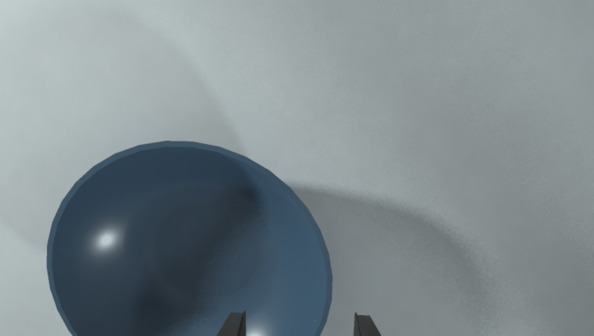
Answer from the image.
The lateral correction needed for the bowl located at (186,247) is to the left.
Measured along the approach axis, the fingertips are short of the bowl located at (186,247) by 10 centimeters.
